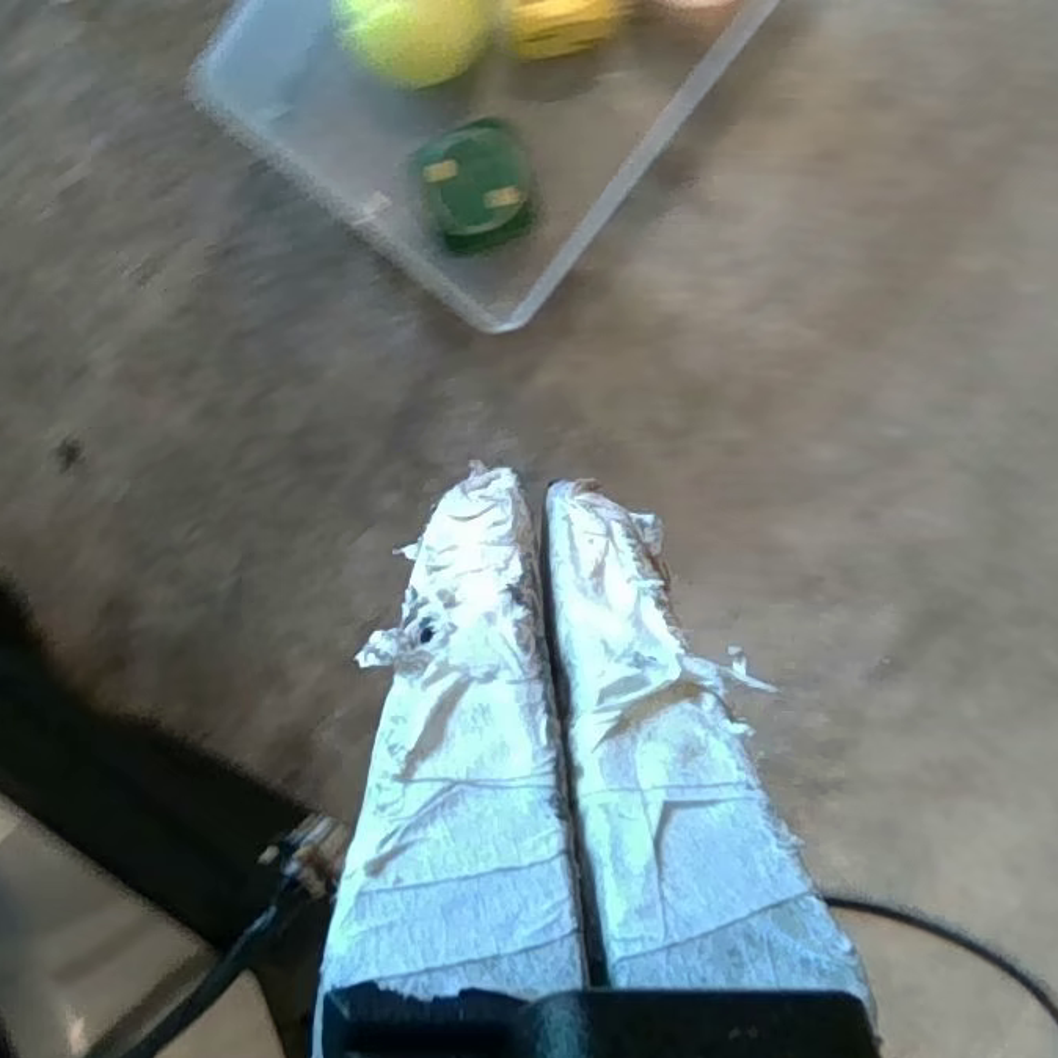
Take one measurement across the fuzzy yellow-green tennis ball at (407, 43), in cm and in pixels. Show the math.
Physical size ≈ 6.4 cm
Endpoints: (346, 43), (485, 43)
Size in pixels = 485 - 346 = 139 px
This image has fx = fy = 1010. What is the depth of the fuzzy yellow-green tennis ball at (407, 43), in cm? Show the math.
Distance from the camera = focal length * physical size / size in pixels = 1010 * 6.4 / 139 = 46.5 cm
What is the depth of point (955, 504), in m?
0.525
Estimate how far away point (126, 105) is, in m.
0.520
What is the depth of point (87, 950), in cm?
34.5
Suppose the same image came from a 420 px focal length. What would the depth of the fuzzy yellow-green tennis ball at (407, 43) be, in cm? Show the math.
Distance from the camera = focal length * physical size / size in pixels = 420 * 6.4 / 139 = 19.3 cm
